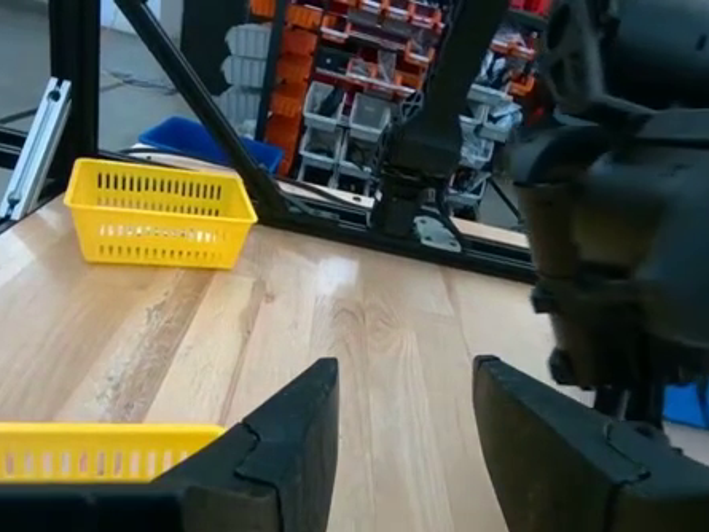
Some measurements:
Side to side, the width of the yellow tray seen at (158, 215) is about 14.8 centimeters.
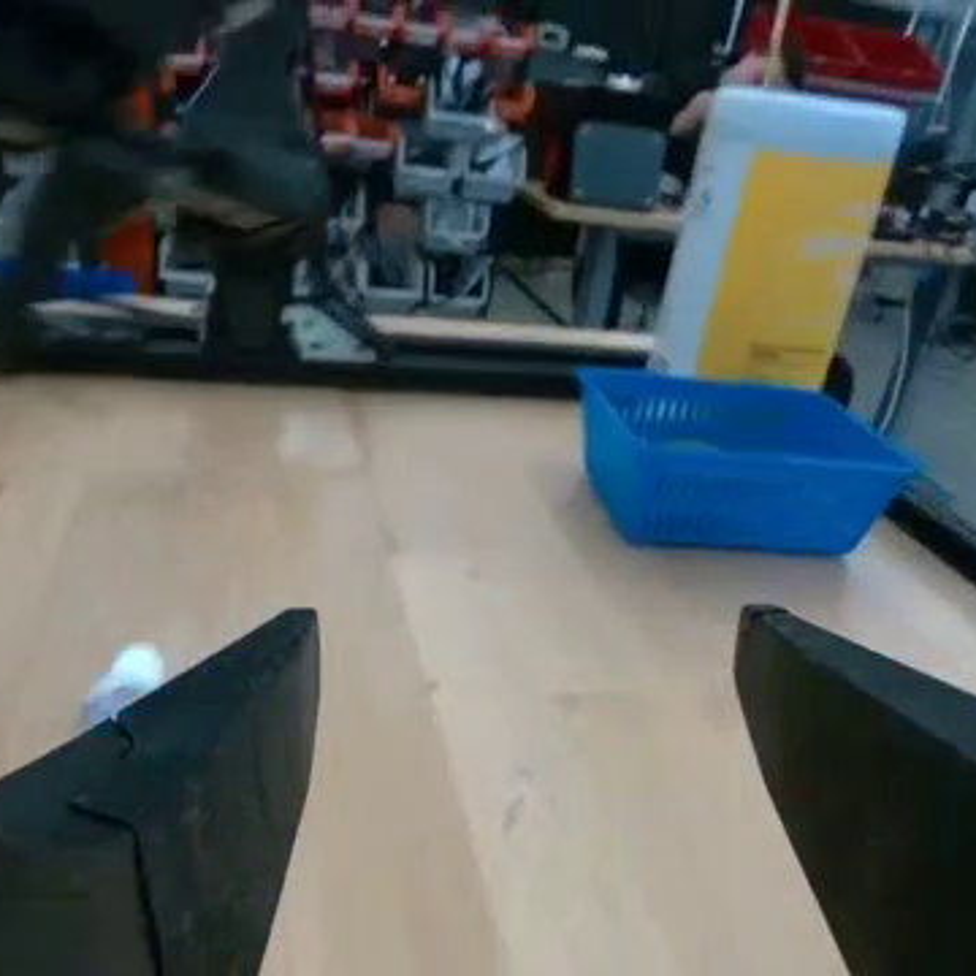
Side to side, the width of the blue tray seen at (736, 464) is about 16.0 centimeters.
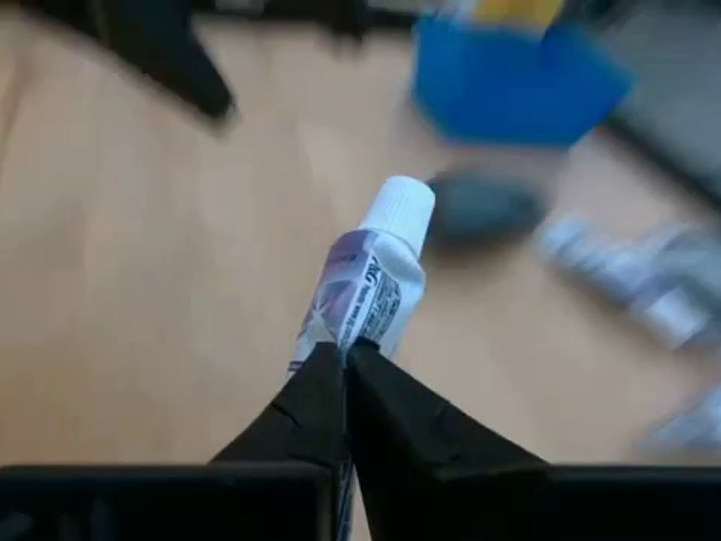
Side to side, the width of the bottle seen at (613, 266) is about 3.1 centimeters.
